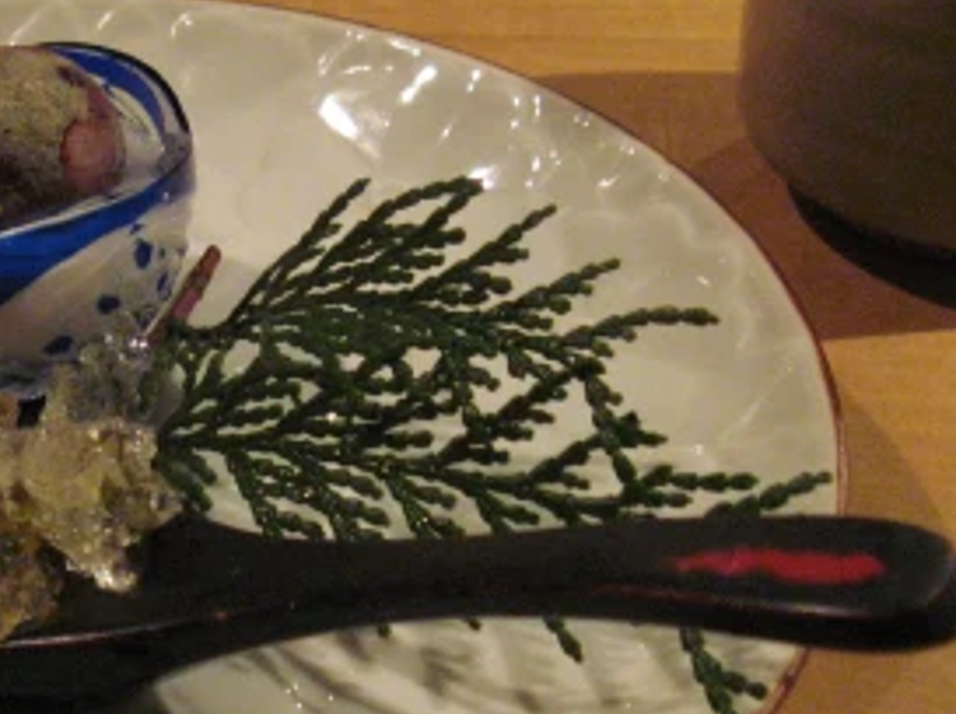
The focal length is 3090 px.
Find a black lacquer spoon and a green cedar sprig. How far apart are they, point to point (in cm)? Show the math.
Black lacquer spoon: at (379, 593), depth ≈ 38.0 cm
Green cedar sprig: at (432, 393), depth ≈ 44.2 cm
Difference in the image plane ≈ 3.0 cm
Depth difference = 44.2 − 38.0 = 6.2 cm
Straight-line distance = √(difference in the image plane² + depth difference²) = √(3.0² + 6.2²) = 6.9 cm
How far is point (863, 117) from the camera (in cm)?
49.5
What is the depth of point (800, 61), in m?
0.501
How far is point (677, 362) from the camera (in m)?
0.465
